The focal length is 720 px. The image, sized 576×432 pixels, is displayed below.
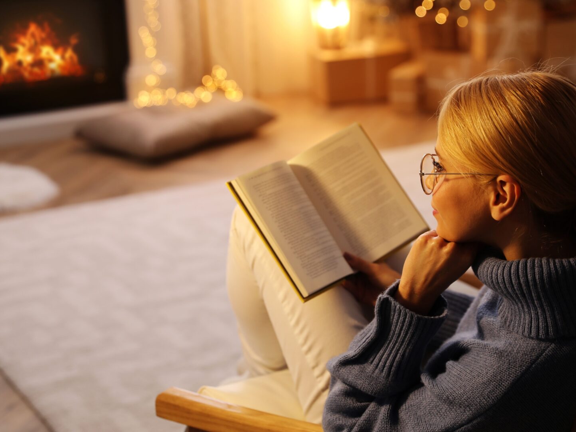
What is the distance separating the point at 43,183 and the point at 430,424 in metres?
2.75

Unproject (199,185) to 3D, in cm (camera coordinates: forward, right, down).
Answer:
(326, -40, -14)

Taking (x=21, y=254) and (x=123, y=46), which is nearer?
(x=21, y=254)

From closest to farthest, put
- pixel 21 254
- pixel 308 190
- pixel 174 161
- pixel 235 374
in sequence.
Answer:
pixel 308 190, pixel 235 374, pixel 21 254, pixel 174 161

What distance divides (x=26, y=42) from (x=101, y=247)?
1.77m

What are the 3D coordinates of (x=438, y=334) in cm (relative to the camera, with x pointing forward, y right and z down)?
(124, 26, 20)

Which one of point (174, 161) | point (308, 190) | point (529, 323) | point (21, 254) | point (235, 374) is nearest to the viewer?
point (529, 323)

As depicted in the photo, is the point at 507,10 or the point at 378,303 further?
the point at 507,10

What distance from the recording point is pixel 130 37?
4165mm

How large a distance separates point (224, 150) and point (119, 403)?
210 centimetres

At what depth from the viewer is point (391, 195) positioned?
4.52 feet

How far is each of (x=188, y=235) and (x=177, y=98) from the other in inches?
62.2

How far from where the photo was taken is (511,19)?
3716mm

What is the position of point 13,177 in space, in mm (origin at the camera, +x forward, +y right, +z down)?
(3355, -1251, -176)

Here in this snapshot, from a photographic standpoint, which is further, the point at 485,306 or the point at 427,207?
the point at 427,207

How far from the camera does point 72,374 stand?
1.94 m

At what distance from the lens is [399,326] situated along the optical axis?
0.94m

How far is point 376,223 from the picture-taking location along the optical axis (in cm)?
135

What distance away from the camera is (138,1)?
13.4ft

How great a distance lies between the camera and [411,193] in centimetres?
304

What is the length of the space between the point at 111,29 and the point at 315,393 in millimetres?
3417

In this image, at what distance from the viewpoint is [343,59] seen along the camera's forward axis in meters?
4.36

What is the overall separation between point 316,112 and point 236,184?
3.20 metres
